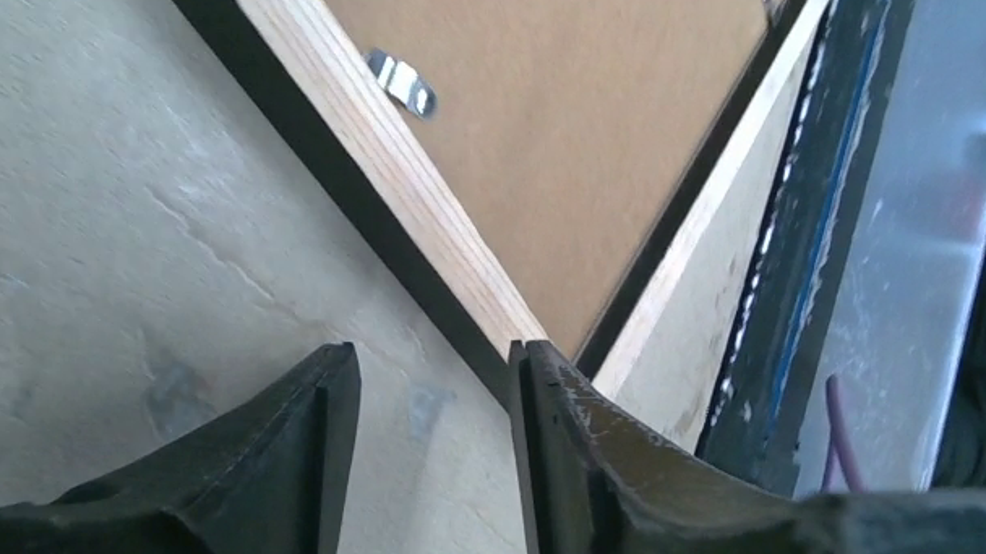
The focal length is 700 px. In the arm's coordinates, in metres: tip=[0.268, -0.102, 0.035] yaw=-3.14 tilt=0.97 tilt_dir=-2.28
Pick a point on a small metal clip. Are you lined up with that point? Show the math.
Small metal clip: pixel (404, 85)
Going straight down, the gripper lands at: (364, 332)
Offset right in the image: about 0.005 m
Offset up in the image: about 0.058 m
Image right, in the arm's axes = (cos(yaw), sin(yaw)) = (cos(-3.14), sin(-3.14)) = (-1.000, -0.002)
Image up, in the arm's axes = (-sin(yaw), cos(yaw)) = (0.002, -1.000)
Move = offset right * image right + offset up * image up = 0.005 * (-1.000, -0.002) + 0.058 * (0.002, -1.000) = (-0.005, -0.058) m
New position = tip + move = (0.268, -0.102) + (-0.005, -0.058) = (0.263, -0.160) m
Distance to move = sqrt((-0.005)^2 + (-0.058)^2) = 0.058 m
Lined up (within 0.02 m)? 0.058 >= 0.02, so no
